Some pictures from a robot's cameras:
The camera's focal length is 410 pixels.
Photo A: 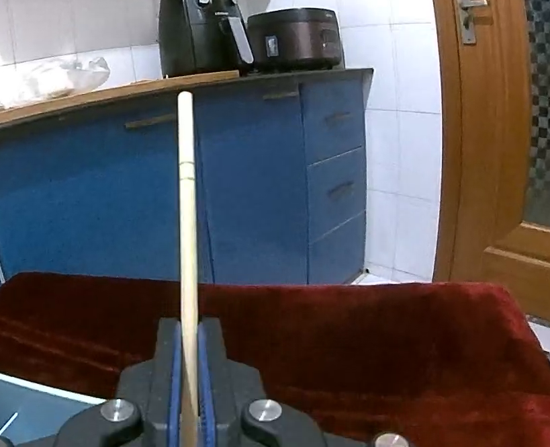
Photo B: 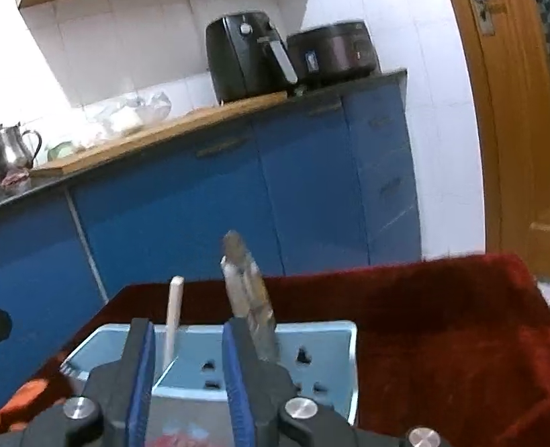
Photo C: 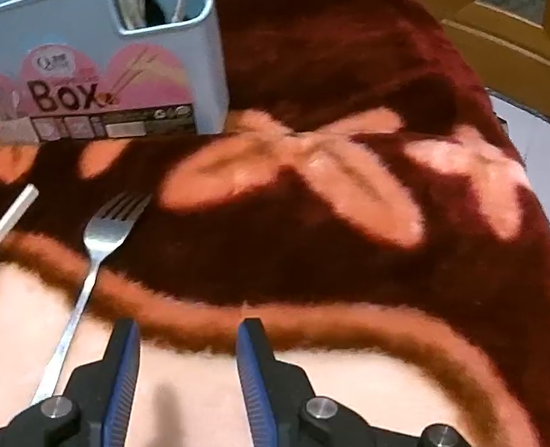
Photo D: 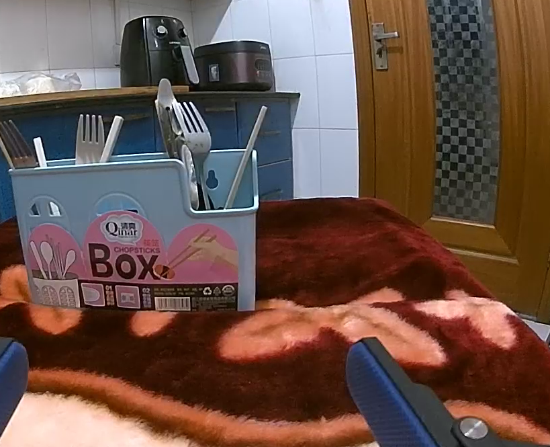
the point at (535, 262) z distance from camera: 1.300 m
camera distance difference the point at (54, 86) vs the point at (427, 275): 0.622 m
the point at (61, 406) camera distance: 0.175 m
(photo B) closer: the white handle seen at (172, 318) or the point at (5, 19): the white handle seen at (172, 318)
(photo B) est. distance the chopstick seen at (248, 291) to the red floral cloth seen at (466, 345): 0.221 m
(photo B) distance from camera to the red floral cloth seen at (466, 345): 0.334 m
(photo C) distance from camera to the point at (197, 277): 0.179 m
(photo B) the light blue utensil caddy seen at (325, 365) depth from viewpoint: 0.252 m
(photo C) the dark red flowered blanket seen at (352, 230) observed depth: 0.192 m
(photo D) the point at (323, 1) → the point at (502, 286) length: 1.275 m
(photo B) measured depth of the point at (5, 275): 0.615 m
